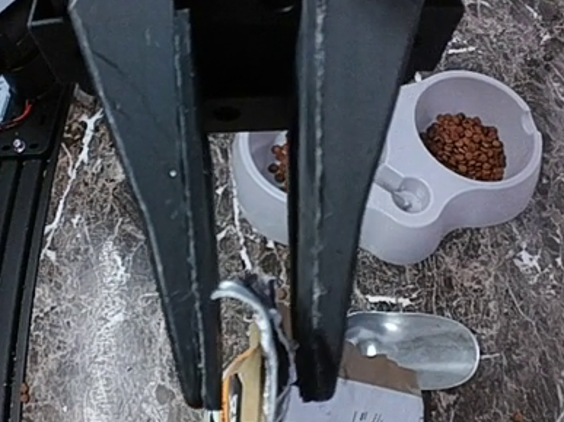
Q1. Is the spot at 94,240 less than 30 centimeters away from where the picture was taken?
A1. No.

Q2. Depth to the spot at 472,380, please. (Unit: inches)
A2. 15.2 inches.

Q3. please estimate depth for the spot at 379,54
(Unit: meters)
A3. 0.081 meters.

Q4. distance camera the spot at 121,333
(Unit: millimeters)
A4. 404 millimeters.

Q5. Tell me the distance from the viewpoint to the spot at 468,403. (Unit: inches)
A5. 14.8 inches.

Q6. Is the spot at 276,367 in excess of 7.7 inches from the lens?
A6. No.

